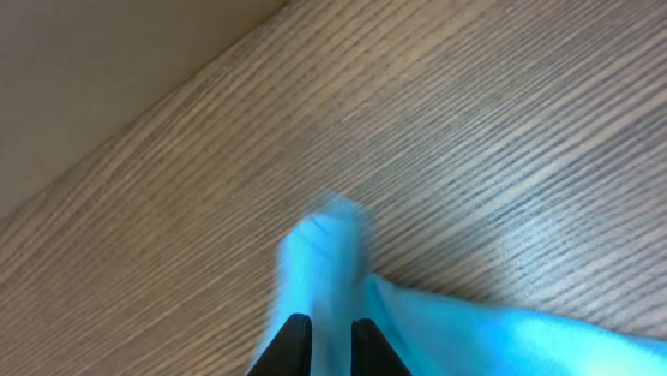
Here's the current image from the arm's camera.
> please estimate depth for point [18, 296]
253 mm
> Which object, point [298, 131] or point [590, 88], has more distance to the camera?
point [298, 131]
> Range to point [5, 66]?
174 mm
